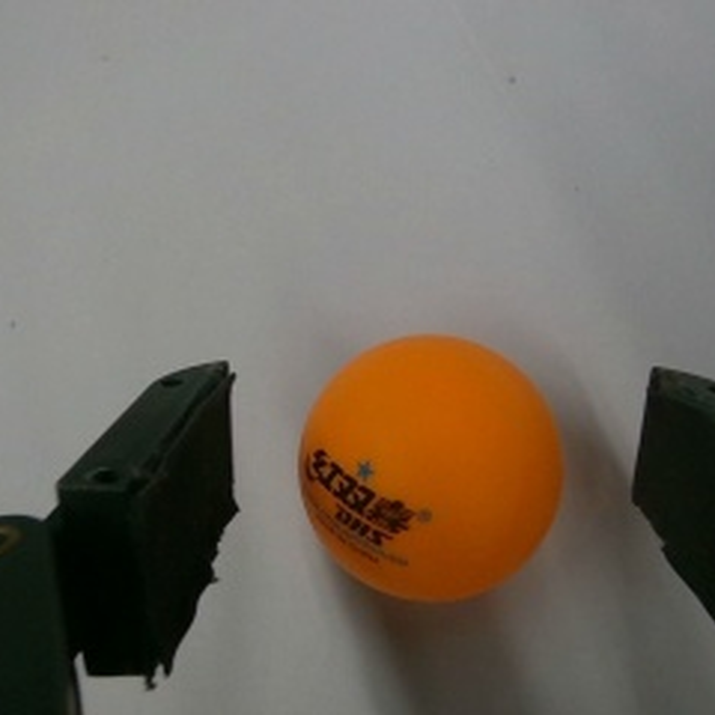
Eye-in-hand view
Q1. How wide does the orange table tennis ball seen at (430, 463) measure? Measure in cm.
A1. Roughly 3.7 centimeters

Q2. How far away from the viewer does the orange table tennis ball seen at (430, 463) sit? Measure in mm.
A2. Roughly 83 millimeters

